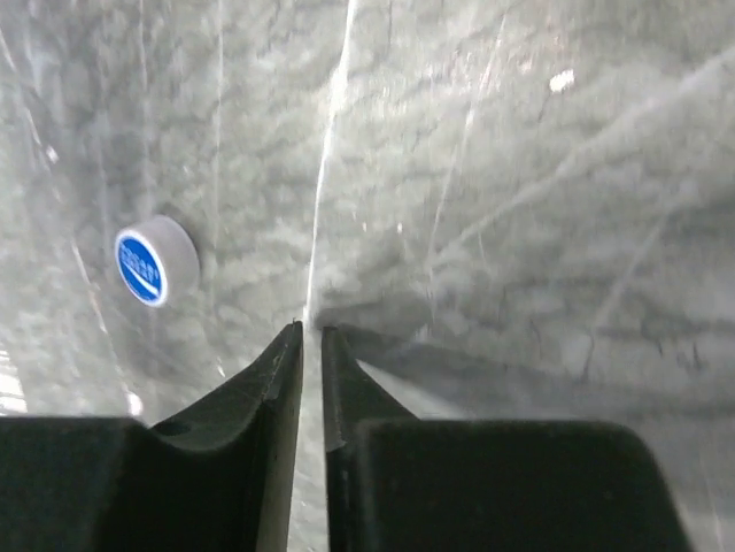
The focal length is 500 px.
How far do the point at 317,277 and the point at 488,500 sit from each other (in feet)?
0.39

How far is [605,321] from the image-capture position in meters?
0.11

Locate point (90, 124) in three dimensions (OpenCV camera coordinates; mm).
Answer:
(-106, -57, 181)

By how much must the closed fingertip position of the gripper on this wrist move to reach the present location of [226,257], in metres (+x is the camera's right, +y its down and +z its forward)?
(-0.031, -0.024, 0.017)

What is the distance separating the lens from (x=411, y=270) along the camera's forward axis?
12.9 cm

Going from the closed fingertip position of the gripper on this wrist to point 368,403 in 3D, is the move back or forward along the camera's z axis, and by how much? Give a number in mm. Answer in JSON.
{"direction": "back", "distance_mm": 60}

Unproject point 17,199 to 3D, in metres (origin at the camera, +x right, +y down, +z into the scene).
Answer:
(-0.176, -0.039, 0.237)

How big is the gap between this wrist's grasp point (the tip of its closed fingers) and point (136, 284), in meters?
0.07

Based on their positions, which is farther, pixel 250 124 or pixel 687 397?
pixel 250 124

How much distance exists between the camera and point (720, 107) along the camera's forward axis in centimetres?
8.6

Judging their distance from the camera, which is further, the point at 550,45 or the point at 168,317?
the point at 168,317

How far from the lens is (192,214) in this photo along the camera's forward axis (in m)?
0.17

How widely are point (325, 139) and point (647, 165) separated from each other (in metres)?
0.07

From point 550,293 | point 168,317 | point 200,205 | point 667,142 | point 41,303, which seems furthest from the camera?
point 41,303

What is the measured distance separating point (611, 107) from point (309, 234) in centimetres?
8.1

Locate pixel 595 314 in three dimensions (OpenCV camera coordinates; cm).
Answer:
(4.8, 0.8, 10.9)

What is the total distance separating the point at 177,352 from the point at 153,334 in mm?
16

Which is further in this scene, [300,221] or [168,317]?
[168,317]

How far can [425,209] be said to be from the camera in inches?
4.76

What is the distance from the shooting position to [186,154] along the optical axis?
0.519 ft

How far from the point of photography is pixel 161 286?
0.17 metres

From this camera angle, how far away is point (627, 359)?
109 mm

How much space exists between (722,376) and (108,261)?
0.702ft

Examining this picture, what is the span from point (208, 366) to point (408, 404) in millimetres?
91

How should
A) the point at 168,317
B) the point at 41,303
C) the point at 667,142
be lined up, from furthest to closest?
the point at 41,303 > the point at 168,317 > the point at 667,142

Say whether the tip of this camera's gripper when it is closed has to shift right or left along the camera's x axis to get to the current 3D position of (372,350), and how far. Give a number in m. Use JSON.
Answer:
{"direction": "right", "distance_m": 0.018}

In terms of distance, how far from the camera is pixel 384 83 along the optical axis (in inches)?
4.50
